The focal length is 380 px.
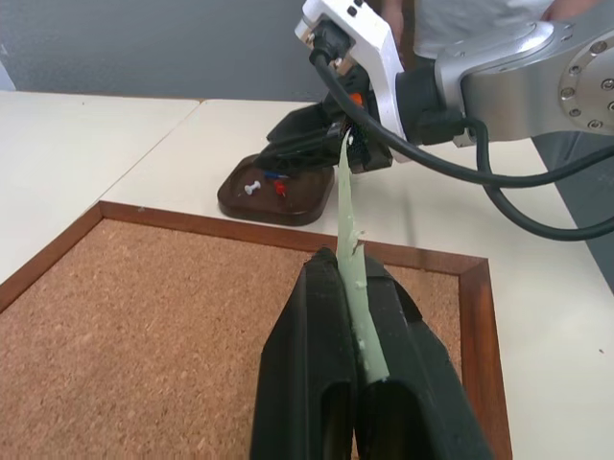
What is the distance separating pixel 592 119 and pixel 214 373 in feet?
0.759

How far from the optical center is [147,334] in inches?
8.07

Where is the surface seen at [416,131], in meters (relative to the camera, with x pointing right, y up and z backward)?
(0.064, 0.060, -0.220)

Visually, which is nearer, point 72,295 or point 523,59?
point 523,59

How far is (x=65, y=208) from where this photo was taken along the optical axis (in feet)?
1.064

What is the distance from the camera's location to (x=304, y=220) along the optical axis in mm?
289

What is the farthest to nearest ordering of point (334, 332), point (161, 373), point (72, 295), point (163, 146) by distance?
point (163, 146), point (72, 295), point (161, 373), point (334, 332)

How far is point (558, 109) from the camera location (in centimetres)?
19.5

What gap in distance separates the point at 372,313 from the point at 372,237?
211 millimetres

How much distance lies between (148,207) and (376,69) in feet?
0.654

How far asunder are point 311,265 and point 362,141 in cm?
18.1

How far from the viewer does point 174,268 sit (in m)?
0.244

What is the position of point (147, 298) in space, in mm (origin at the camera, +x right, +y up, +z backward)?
(-96, -39, -225)

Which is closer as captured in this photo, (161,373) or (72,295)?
(161,373)

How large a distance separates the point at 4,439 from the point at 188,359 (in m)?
0.082

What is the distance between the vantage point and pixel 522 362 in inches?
7.68

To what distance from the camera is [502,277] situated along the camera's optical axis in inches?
9.48

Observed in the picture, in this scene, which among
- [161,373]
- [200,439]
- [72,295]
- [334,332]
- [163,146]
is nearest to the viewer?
[334,332]

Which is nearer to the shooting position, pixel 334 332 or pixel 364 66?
pixel 334 332

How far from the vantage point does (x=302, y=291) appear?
0.237ft

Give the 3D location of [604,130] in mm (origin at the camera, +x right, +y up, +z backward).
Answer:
(154, 53, -192)

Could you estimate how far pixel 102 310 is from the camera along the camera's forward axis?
0.220 metres

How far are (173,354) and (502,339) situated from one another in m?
0.177
